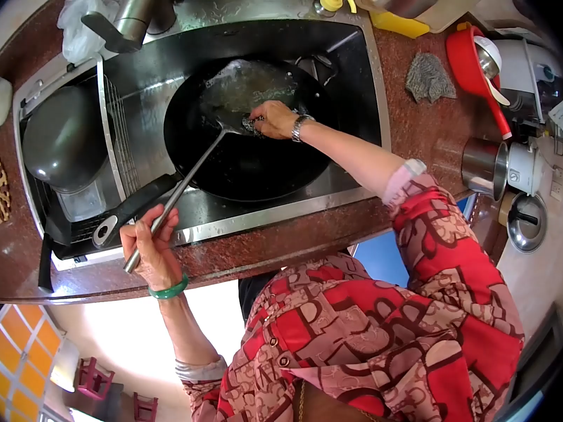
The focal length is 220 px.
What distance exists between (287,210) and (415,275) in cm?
21.8

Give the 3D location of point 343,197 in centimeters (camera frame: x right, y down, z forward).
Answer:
(11.0, -2.3, 37.1)

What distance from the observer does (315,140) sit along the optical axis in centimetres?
32.1

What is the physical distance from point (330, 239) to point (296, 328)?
211 millimetres

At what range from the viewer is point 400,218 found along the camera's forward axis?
24.5 cm

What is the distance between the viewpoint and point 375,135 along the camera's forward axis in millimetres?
360

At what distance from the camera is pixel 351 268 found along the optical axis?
16.67 inches

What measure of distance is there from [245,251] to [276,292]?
0.095 meters

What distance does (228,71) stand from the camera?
389mm

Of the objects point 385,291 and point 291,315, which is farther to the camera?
point 291,315

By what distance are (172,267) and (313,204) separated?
0.239m

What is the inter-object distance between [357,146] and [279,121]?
134 mm

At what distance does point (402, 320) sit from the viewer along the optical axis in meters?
0.148

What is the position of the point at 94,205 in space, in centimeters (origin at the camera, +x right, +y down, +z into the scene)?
(-32.2, -1.0, 27.3)

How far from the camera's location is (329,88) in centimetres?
38.9

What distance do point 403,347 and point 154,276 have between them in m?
0.282

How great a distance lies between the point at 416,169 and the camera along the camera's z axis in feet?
0.763

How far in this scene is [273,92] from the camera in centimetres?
43.2

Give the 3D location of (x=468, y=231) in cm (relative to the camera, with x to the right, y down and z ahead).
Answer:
(19.8, 2.2, 16.4)
